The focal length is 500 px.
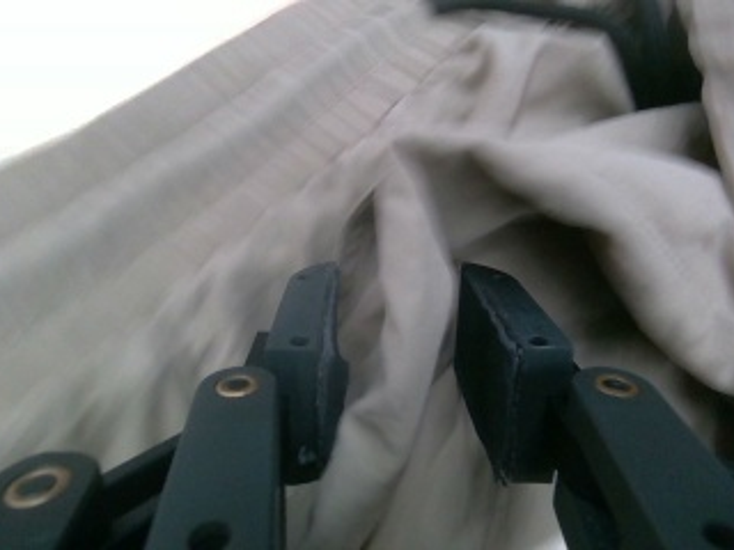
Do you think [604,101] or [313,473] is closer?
[313,473]

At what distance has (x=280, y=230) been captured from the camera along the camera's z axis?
0.112 m

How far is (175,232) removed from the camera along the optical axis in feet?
0.358

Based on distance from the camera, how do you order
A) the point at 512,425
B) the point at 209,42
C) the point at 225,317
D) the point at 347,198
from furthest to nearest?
the point at 209,42, the point at 347,198, the point at 225,317, the point at 512,425

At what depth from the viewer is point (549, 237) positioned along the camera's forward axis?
121 millimetres

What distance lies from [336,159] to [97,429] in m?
0.085

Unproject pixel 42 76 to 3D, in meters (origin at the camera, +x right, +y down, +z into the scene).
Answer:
(-0.088, -0.054, 0.131)

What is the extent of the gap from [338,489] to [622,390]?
1.80 inches

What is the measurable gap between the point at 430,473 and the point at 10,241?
92mm

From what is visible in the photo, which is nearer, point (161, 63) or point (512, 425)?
point (512, 425)

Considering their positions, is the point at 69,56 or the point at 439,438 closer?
the point at 439,438

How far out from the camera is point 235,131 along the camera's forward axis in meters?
0.129

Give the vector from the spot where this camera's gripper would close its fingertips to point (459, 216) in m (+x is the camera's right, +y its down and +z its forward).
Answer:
(0.015, -0.021, 0.002)

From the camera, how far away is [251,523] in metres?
0.048

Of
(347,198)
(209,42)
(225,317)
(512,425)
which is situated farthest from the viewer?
(209,42)

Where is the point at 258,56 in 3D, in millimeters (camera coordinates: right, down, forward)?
(-32, -65, 147)

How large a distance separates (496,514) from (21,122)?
14.4cm

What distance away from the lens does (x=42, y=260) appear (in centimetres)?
9.4

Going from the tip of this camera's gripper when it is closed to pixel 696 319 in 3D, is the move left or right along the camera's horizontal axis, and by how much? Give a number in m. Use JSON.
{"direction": "right", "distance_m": 0.058}

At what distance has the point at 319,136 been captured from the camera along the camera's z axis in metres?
0.139

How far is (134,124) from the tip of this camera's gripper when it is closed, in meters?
0.076

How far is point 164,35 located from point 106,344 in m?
0.101

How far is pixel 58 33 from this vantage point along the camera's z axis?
13.8 centimetres

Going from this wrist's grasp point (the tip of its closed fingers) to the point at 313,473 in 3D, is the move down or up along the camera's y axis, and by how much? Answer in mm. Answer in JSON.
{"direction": "down", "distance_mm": 23}

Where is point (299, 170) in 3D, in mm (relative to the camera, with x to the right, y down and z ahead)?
(-18, -27, 130)

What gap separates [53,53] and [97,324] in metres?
0.090

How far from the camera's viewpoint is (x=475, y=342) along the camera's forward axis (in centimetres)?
9.0
